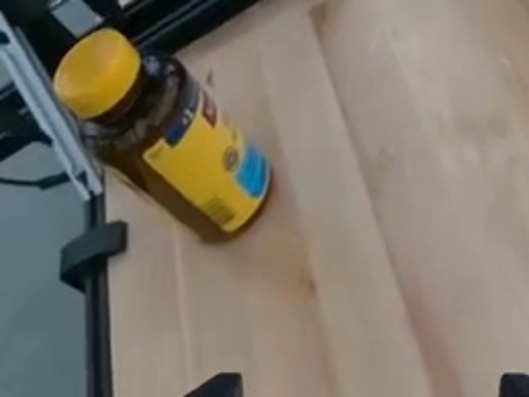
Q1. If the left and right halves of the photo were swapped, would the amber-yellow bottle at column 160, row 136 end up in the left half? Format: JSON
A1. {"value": "no"}

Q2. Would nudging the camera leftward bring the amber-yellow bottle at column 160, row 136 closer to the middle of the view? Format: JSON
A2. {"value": "yes"}

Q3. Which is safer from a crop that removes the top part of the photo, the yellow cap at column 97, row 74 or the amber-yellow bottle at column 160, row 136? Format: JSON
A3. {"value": "the amber-yellow bottle"}

